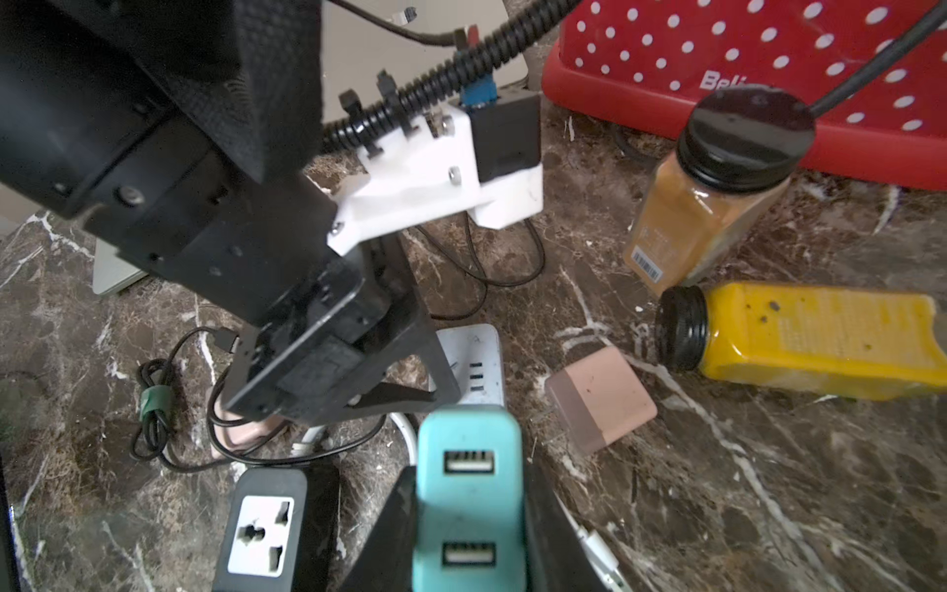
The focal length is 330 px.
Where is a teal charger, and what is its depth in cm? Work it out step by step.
Location: (468, 543)
Edges: (417, 498), (523, 498)
Apparent size = 523 − 417 = 106 px
Physical size ≈ 2.5 cm
Distance from the camera = focal length × physical size ÷ apparent size = 330 × 2.5 ÷ 106 = 7.8 cm
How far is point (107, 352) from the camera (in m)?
0.297
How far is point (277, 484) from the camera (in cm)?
19.0
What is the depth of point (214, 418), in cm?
19.2
